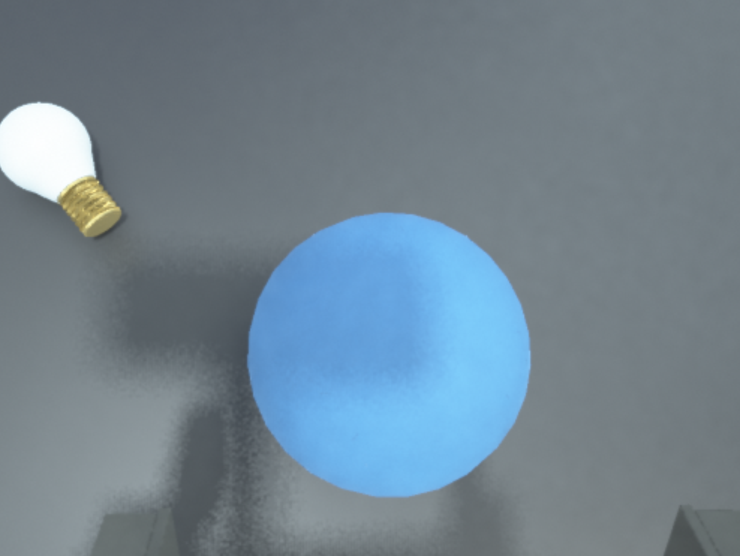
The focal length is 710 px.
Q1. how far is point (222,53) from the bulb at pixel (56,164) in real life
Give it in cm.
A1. 6.6

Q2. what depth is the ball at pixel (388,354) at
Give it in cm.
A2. 13.8

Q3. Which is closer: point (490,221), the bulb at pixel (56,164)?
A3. bulb at pixel (56,164)

